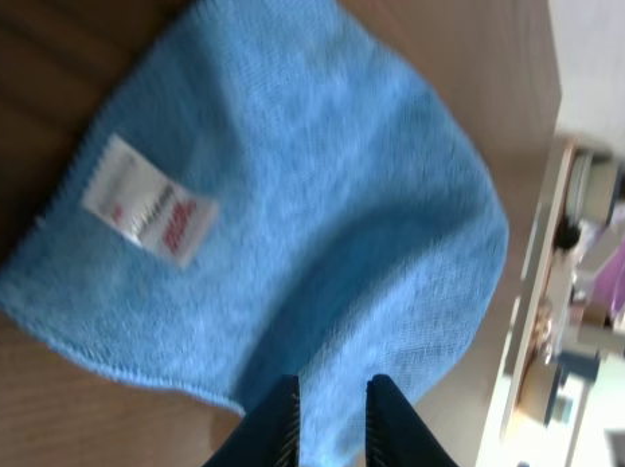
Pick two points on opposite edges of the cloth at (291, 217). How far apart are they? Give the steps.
Physical span ≈ 15.4 cm
Opposite edges: (177, 388), (398, 58)
Apparent span = √((398 − 177)² + (388 − 58)²) = 397 px
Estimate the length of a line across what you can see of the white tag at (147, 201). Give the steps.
Physical span ≈ 2.1 cm
Opposite edges: (125, 235), (166, 175)
Apparent span = √((166 − 125)² + (235 − 175)²) = 73 px
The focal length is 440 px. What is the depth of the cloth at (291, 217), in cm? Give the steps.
Depth = focal length × physical span ÷ apparent span = 440 × 15.4 ÷ 397 = 17.1 cm
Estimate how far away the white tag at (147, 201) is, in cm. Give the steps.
Depth = focal length × physical span ÷ apparent span = 440 × 2.1 ÷ 73 = 12.7 cm
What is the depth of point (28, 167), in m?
0.101
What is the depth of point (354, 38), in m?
0.168
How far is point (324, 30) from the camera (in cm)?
15.9
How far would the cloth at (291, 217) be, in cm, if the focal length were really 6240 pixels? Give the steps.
Depth = focal length × physical span ÷ apparent span = 6240 × 15.4 ÷ 397 = 242.1 cm
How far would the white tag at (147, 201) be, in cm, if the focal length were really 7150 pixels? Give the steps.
Depth = focal length × physical span ÷ apparent span = 7150 × 2.1 ÷ 73 = 205.7 cm
